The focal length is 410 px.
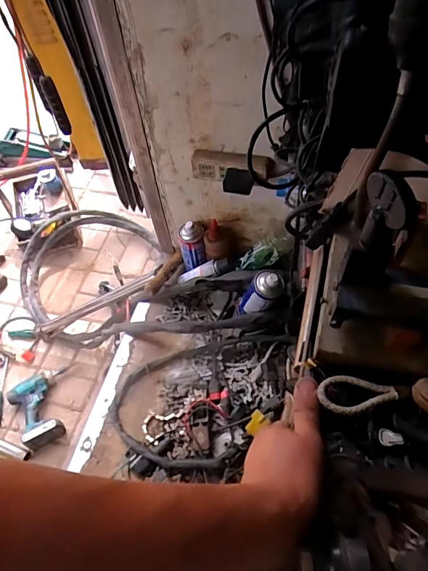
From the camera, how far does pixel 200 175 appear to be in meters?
0.829

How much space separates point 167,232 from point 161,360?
0.339m

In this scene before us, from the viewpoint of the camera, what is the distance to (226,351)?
0.951m

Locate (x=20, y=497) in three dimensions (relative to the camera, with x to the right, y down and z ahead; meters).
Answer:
(-0.078, 0.086, 0.165)

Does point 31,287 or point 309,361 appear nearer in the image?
point 309,361

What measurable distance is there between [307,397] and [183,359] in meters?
0.651

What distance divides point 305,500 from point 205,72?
0.625 m

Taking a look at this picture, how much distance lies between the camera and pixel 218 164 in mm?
787

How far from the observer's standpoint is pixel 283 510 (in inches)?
10.58

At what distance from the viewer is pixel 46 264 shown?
153.6 centimetres

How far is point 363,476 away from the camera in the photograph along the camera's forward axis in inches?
12.44

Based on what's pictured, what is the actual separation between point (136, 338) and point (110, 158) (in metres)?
0.542

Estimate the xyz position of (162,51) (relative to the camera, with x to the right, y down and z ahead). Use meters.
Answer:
(-0.084, -0.380, 0.663)

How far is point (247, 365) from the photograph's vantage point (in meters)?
0.922

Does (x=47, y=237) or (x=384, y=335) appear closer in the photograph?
(x=384, y=335)

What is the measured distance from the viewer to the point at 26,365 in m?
1.322

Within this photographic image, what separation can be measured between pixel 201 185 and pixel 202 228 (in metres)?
0.122

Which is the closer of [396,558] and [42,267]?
[396,558]

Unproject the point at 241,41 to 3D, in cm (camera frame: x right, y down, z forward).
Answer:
(4.1, -37.1, 62.0)

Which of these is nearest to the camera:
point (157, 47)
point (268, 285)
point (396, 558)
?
point (396, 558)

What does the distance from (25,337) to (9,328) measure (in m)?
0.078

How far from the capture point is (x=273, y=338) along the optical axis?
894 mm

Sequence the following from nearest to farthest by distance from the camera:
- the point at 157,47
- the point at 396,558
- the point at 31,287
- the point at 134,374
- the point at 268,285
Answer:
the point at 396,558 < the point at 157,47 < the point at 268,285 < the point at 134,374 < the point at 31,287
